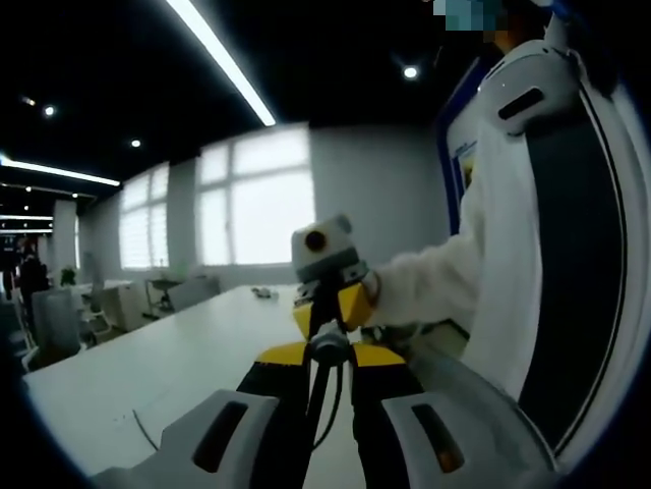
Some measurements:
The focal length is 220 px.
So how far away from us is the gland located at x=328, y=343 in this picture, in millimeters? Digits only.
104

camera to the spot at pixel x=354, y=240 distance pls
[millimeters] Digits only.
2422

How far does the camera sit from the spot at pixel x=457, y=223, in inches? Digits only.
80.8

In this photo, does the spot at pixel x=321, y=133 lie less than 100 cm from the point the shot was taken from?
No

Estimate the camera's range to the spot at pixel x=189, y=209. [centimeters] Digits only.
255.3

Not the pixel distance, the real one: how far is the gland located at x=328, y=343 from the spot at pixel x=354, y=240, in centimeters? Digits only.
233.9

